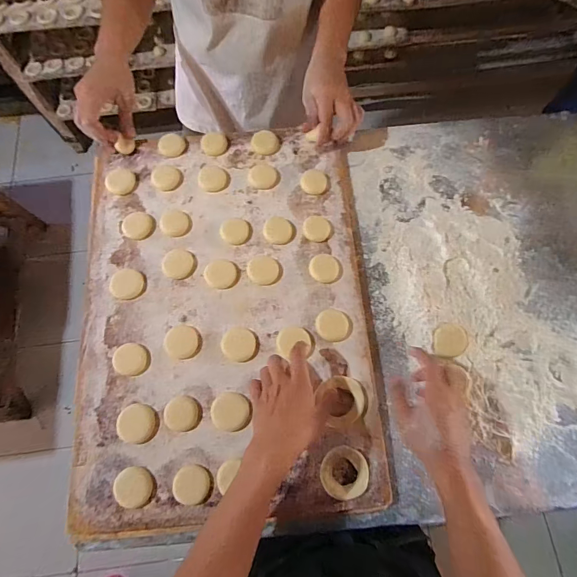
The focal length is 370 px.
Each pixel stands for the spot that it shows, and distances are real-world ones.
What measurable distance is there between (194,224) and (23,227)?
53.17 inches

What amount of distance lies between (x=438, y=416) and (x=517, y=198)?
0.436 metres

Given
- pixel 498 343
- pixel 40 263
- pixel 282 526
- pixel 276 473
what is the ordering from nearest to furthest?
pixel 276 473 < pixel 282 526 < pixel 498 343 < pixel 40 263

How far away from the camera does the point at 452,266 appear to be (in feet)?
1.965

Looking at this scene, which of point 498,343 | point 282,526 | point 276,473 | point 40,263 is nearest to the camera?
point 276,473

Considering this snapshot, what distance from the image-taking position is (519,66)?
175.6cm

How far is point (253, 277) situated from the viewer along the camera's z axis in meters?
0.579

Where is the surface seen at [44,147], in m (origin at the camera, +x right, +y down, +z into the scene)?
(-1.236, -0.716, 1.875)

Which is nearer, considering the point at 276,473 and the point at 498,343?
the point at 276,473

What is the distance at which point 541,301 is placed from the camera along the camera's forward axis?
0.582 metres

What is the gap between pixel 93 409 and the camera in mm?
524

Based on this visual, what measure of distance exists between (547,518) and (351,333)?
52.98 inches

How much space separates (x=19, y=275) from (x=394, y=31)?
5.620 feet

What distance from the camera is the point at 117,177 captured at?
636 millimetres

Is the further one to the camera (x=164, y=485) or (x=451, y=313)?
(x=451, y=313)

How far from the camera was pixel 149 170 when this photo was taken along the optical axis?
0.644 meters

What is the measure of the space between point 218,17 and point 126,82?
0.195 meters

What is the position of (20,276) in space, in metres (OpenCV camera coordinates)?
(-1.050, -0.045, 1.452)

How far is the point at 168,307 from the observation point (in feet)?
1.854

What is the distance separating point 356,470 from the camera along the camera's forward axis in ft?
1.624

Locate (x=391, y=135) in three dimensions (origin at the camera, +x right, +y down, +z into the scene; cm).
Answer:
(19.1, -28.2, 68.5)

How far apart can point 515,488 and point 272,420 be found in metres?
0.348

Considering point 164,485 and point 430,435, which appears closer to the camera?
point 430,435
